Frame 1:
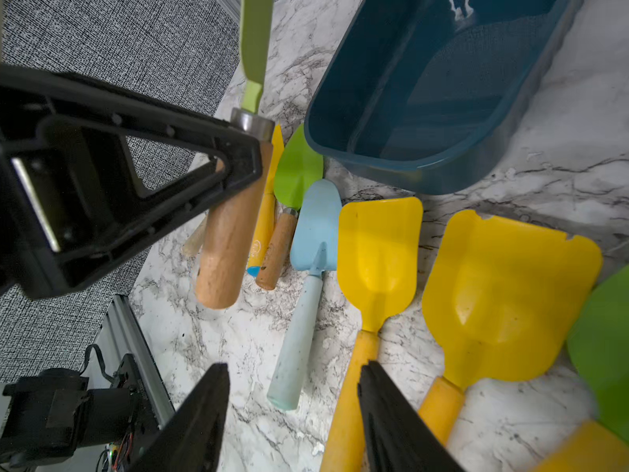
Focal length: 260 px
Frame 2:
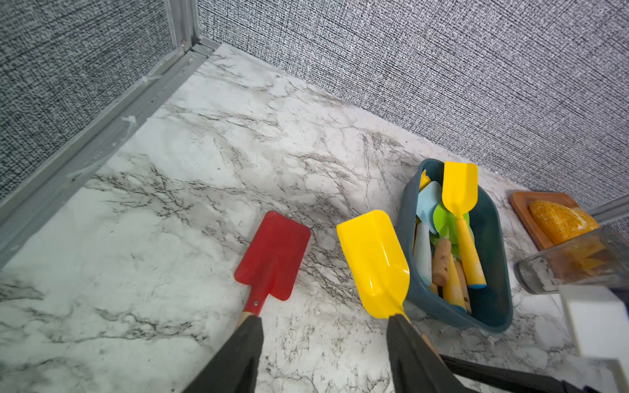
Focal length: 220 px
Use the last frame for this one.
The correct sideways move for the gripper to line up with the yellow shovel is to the right.
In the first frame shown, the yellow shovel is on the right.
